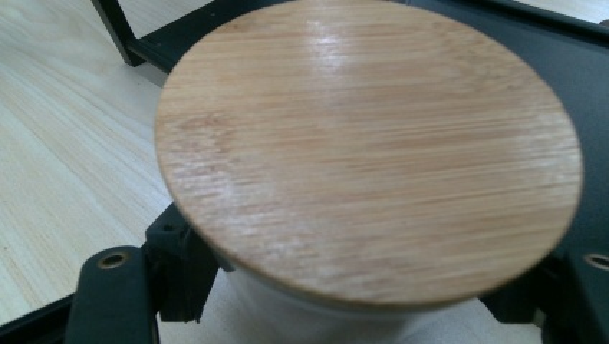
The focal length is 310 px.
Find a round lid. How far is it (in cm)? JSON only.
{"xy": [368, 148], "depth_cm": 4.4}
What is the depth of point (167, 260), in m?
0.07
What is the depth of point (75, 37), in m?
0.22
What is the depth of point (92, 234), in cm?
12.9
